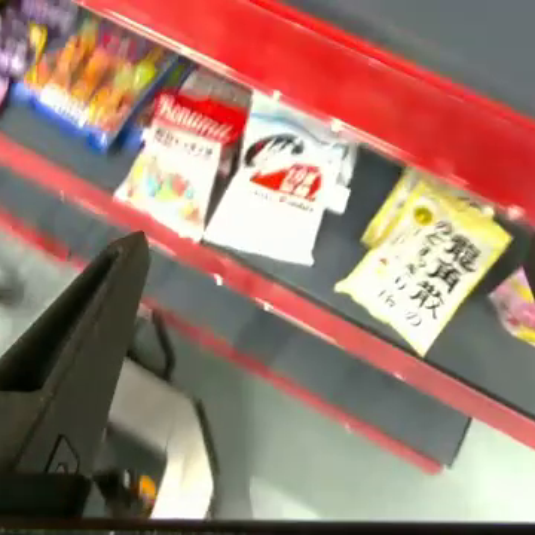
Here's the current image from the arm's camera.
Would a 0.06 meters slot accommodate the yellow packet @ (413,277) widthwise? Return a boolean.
False

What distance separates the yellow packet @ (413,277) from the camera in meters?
0.585 meters.

